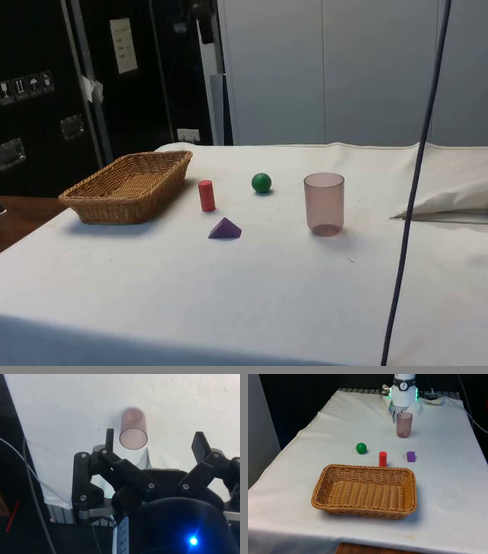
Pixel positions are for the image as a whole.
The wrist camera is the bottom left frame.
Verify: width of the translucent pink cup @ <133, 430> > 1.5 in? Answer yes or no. Yes.
